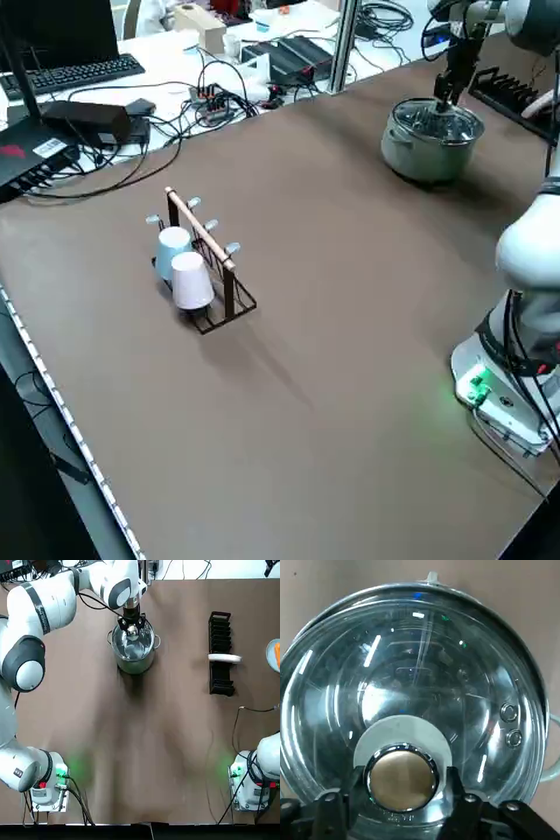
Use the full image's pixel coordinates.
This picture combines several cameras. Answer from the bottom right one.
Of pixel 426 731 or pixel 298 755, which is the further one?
pixel 298 755

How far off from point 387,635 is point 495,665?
98 mm

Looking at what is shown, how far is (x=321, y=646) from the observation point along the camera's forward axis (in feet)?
0.608

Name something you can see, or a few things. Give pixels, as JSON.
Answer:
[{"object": "glass lid", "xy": [406, 677]}]

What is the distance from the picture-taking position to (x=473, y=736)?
218 mm

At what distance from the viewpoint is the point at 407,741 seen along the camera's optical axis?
145 mm

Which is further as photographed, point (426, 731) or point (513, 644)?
point (513, 644)

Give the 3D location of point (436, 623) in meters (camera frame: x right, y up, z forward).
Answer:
(0.014, 0.065, 0.192)

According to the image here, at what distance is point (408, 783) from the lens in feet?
0.438

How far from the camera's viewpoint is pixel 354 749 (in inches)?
7.83

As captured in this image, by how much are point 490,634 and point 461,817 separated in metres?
0.144

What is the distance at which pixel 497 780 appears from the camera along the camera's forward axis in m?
0.206

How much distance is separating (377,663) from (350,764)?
3.85 inches

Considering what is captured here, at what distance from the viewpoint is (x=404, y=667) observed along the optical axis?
0.213 meters

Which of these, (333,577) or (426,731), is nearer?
(426,731)

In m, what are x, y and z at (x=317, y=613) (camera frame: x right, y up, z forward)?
(-0.136, 0.115, 0.299)

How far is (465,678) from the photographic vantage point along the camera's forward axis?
0.694 feet

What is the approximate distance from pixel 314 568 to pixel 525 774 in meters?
0.340
